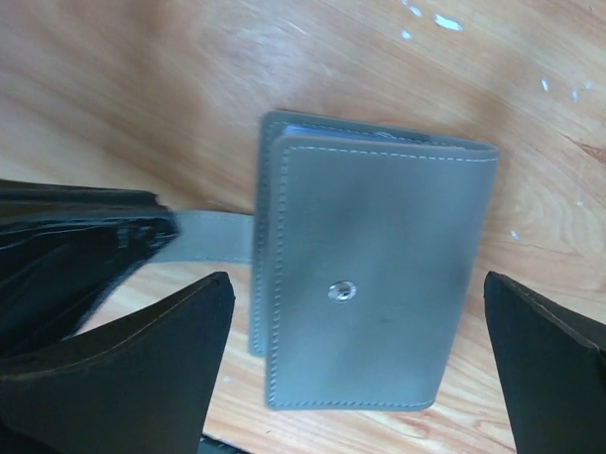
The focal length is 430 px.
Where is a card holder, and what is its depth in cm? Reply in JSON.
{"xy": [375, 190], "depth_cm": 13.1}
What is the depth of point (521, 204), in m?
0.156
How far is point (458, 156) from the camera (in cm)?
13.1
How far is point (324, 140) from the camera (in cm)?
12.4
